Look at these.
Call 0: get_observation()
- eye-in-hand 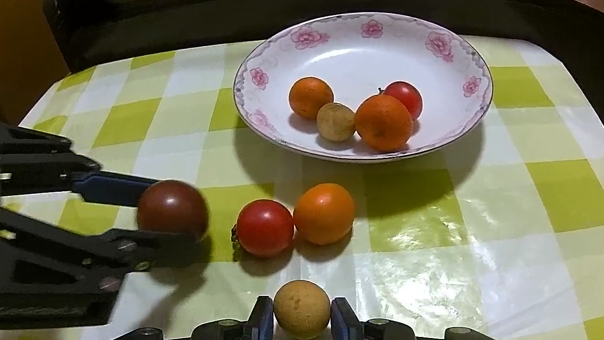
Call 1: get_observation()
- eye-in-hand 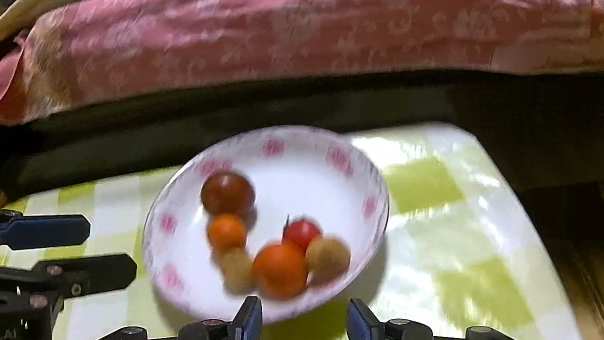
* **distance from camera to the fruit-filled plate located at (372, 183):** 0.261 m
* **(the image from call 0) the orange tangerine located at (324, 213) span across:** 0.033 m
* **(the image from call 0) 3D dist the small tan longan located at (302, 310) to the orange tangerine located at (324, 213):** 0.064 m
